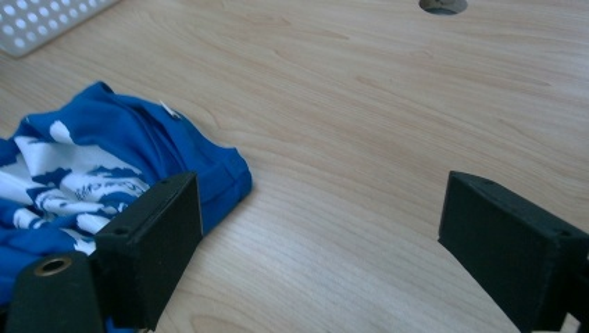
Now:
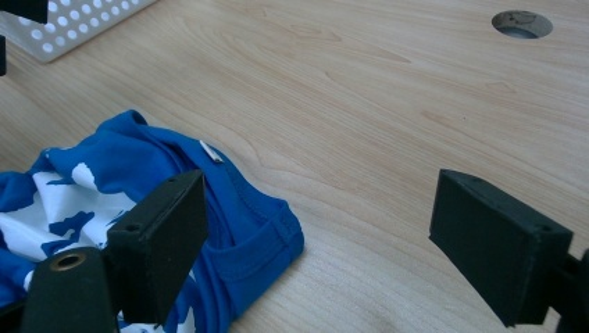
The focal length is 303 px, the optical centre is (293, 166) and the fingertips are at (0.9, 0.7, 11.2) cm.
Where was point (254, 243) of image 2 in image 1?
[206, 177]
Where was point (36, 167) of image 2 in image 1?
[17, 132]
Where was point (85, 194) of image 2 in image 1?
[63, 152]
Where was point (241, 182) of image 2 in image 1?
[197, 136]
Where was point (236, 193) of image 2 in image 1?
[193, 143]
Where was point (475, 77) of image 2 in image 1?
[402, 47]
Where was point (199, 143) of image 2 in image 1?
[160, 104]
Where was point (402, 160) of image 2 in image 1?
[337, 115]
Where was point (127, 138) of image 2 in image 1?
[97, 102]
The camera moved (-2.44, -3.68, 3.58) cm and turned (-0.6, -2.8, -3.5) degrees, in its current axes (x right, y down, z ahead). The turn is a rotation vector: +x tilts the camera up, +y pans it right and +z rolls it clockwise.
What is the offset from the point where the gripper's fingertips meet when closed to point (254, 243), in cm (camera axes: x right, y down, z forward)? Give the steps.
In image 1: (206, 177)
Lens distortion: small
Without the rotation = (206, 177) rotated by (0.6, 2.8, 3.5) degrees = (221, 169)
Parallax in y = 169 - 243 = -74 px
Pixels from centre = 169 - 166 = 3 px
Depth = (focal length × move down - pixels from centre × move ahead) / parallax = (303 × (-3.68) - 3 × 3.58) / (-74) = (-1115.04 - 10.74) / (-74) = -1125.78 / (-74) = 15.2 cm
Right of the camera = (x - centre x) × depth / focal length = (254 - 293) × 15.2 / 303 = -2.0 cm
Down from the camera = (y - centre y) × depth / focal length = (243 - 166) × 15.2 / 303 = 3.9 cm
Offset = (right, down, depth) - fingertips = (-2.0, 3.9, 15.2) - (0.9, 0.7, 11.2) = (-2.9, 3.2, 4.0) cm
Would the fingertips close on that exact spot? no
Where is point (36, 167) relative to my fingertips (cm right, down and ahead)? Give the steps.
In image 1: (17, 132)
Lens distortion: small
Without the rotation = (17, 132) rotated by (0.6, 2.8, 3.5) degrees = (45, 115)
Parallax in y = 115 - 167 = -52 px
Pixels from centre = 115 - 166 = -51 px
Depth = (focal length × move down - pixels from centre × move ahead) / parallax = (303 × (-3.68) - (-51) × 3.58) / (-52) = (-1115.04 - (-182.58)) / (-52) = -932.46 / (-52) = 17.9 cm
Right of the camera = (x - centre x) × depth / focal length = (36 - 293) × 17.9 / 303 = -15.2 cm
Down from the camera = (y - centre y) × depth / focal length = (167 - 166) × 17.9 / 303 = 0.1 cm
Offset = (right, down, depth) - fingertips = (-15.2, 0.1, 17.9) - (0.9, 0.7, 11.2) = (-16.1, -0.6, 6.7) cm
Would the fingertips close on that exact spot? no
